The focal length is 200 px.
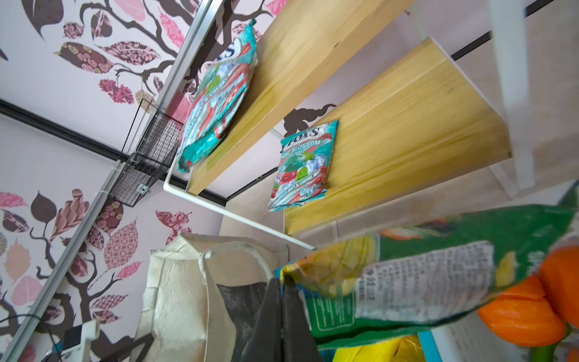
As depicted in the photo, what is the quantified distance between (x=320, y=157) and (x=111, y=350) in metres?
0.83

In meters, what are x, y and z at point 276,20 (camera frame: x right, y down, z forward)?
(-0.005, -0.172, 0.247)

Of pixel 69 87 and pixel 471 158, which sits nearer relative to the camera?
pixel 471 158

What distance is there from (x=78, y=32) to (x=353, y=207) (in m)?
0.69

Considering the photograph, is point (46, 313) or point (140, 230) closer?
point (46, 313)

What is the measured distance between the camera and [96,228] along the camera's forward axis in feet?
2.25

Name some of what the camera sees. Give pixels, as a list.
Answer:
- green-yellow sweet packet [439,272]

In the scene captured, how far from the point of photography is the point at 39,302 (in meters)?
0.54

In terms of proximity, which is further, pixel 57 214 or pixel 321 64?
pixel 57 214

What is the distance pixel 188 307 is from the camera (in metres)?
0.46

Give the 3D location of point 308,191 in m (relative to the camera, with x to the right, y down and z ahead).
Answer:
(0.040, 0.027, 0.302)

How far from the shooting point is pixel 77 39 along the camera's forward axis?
479 mm

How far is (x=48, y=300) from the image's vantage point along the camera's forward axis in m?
0.55

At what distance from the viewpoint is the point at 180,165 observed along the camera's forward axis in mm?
213

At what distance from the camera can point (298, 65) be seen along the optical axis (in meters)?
0.14

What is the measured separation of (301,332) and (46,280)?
850 mm

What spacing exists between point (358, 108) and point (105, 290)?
2.899 feet

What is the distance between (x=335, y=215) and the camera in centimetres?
27.7
